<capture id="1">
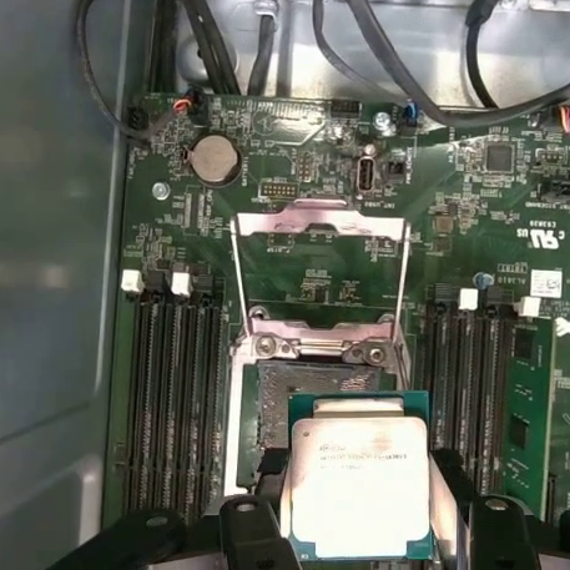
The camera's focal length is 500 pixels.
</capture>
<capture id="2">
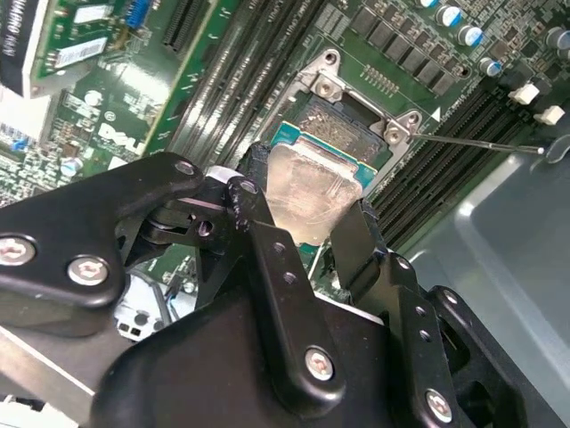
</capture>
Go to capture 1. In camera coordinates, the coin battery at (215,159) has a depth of 21.1 cm.
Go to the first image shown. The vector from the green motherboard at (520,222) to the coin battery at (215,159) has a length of 13.3 cm.
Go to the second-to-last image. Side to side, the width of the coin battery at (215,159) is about 2.4 cm.
